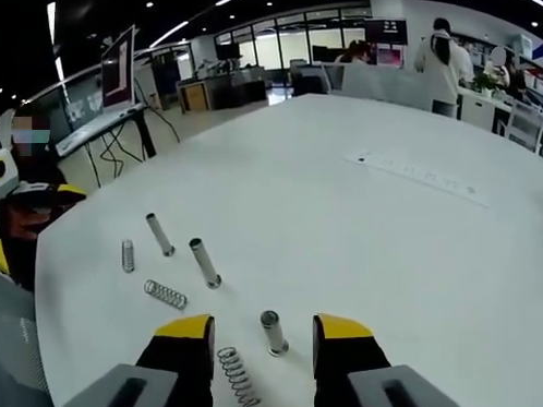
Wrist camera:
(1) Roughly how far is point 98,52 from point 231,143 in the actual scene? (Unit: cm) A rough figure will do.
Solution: 585 cm
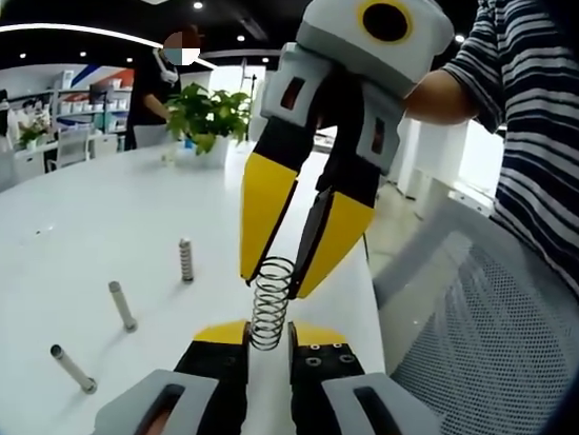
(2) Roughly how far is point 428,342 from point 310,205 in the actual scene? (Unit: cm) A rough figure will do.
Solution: 42 cm
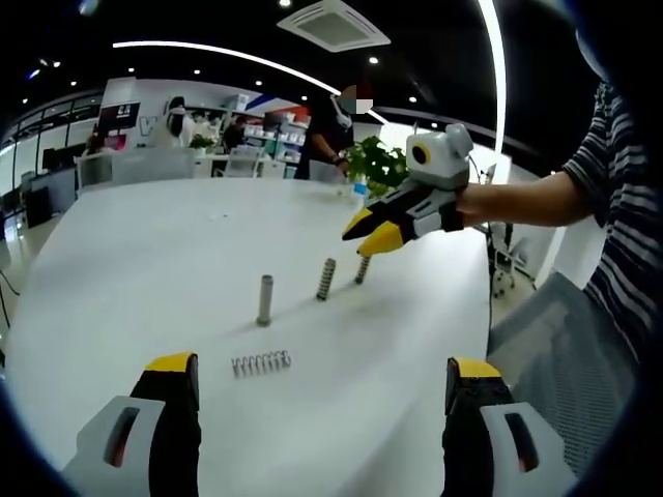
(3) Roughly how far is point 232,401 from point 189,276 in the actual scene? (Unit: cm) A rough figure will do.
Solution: 19 cm
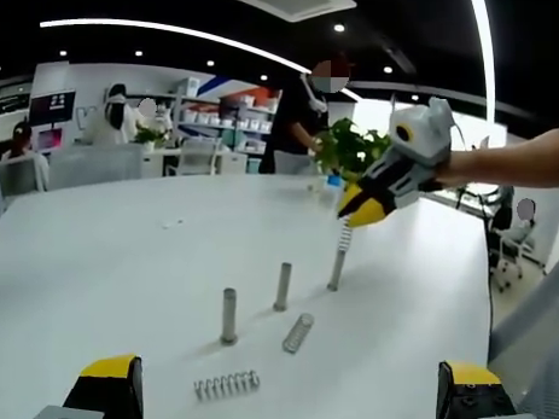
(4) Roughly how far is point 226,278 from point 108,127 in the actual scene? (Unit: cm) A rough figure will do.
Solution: 227 cm
